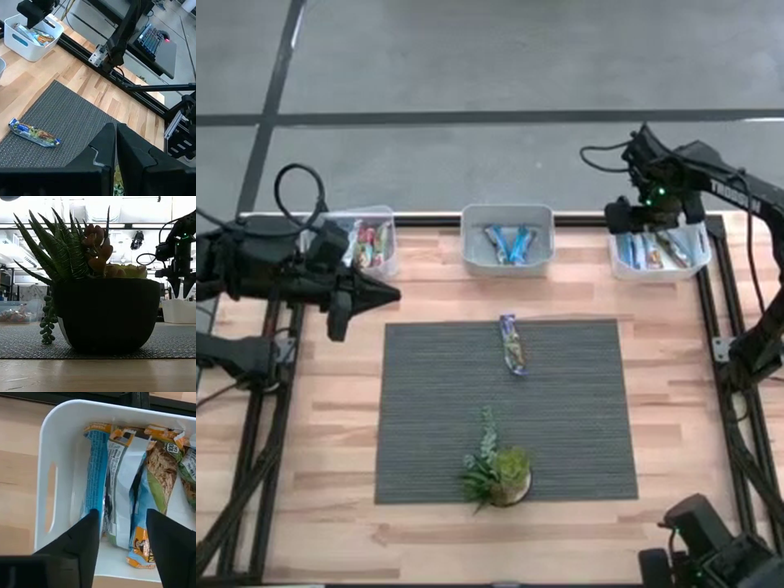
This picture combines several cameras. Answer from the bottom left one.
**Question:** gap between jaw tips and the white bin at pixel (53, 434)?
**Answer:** 7 centimeters.

